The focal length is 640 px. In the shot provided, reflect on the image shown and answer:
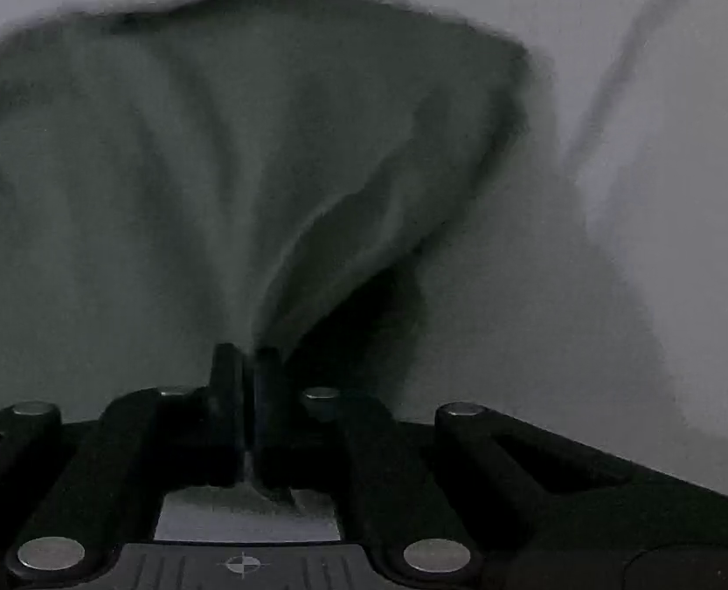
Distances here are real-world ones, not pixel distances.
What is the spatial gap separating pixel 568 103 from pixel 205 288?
19.6cm

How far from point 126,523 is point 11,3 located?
0.58 meters

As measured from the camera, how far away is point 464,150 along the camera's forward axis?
0.27 metres

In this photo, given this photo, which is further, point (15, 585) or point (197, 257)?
point (197, 257)

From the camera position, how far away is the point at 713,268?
0.24m

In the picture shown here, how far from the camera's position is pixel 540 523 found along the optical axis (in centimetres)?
7.0

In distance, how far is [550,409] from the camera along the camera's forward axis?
21.8 centimetres

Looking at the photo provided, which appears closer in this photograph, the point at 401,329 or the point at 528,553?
the point at 528,553

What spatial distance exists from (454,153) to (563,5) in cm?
16.4

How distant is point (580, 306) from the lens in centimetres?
23.9

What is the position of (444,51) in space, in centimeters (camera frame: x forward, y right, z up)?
(31.0, 4.2, 11.8)

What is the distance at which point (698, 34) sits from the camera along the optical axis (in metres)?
0.33

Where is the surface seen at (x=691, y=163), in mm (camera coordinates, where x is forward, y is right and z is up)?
(271, 151, 53)

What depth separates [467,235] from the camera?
26.3 centimetres

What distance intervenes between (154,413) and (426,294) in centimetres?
16.6

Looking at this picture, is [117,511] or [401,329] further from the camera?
[401,329]

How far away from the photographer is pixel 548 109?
0.991 feet

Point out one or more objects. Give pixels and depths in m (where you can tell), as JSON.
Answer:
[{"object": "green cloth", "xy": [114, 181]}, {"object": "pale bed sheet", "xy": [647, 76], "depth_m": 0.308}]
